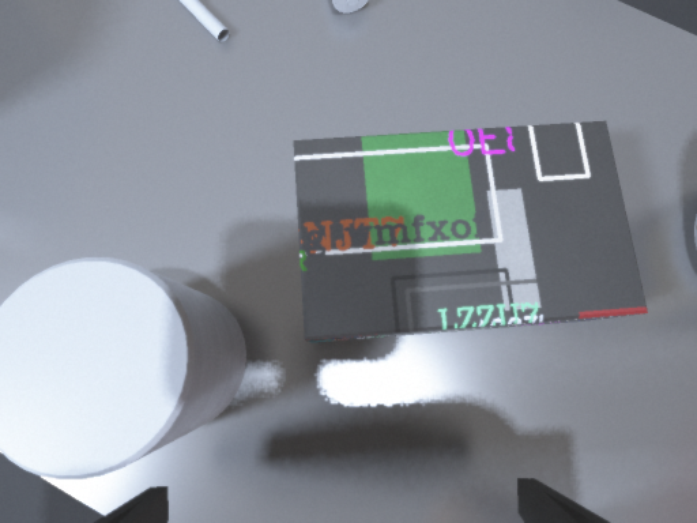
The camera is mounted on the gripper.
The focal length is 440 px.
| lens-to-cylinder at <109, 367> distance | 9 centimeters |
| pixel <315, 113> distance from pixel <478, 119> | 6 centimeters |
| closer to viewer pixel <315, 113> vs the box at <462, 232> | the box at <462, 232> |
